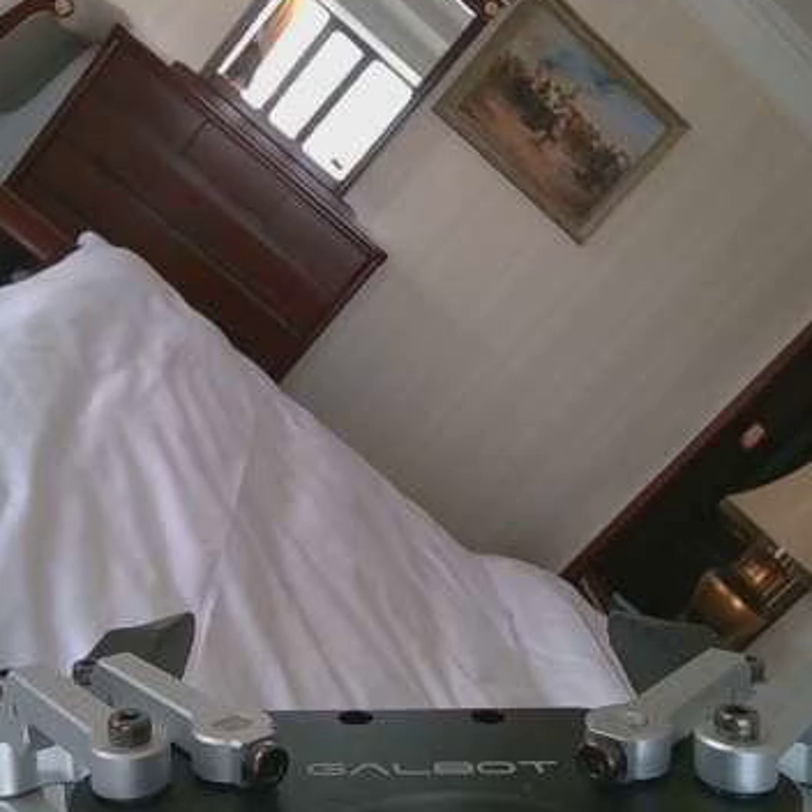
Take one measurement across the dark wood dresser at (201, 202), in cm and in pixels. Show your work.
Actual size ≈ 114.4 cm
Opposite edges: (64, 104), (343, 304)
Size in pixels = √((343 − 64)² + (304 − 104)²) = 343 px
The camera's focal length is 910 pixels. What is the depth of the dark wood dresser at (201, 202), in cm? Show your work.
Distance = focal length × actual size / size in pixels = 910 × 114.4 / 343 = 303.5 cm
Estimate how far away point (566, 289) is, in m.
3.694
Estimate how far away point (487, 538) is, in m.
3.985
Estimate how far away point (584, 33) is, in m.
3.408
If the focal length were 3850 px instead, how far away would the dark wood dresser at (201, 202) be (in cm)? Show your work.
Distance = focal length × actual size / size in pixels = 3850 × 114.4 / 343 = 1284.1 cm
